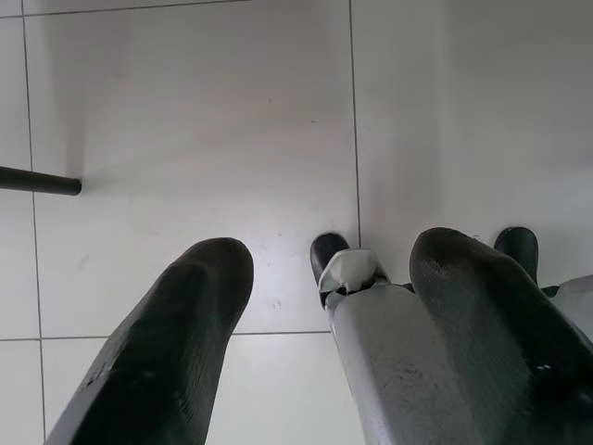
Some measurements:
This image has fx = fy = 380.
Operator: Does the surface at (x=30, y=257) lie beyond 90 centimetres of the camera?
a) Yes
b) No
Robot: b) No
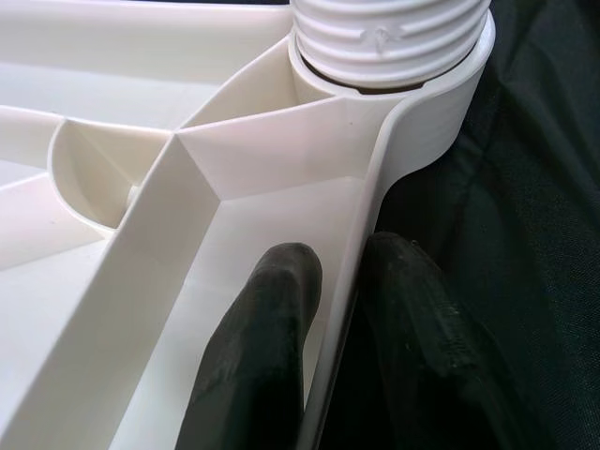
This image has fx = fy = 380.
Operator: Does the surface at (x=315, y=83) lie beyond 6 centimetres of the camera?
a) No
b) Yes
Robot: b) Yes
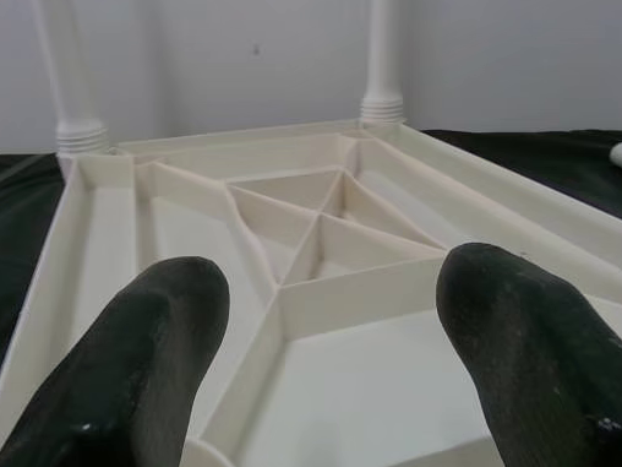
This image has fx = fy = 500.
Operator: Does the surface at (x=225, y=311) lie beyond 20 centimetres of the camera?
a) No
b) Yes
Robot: a) No
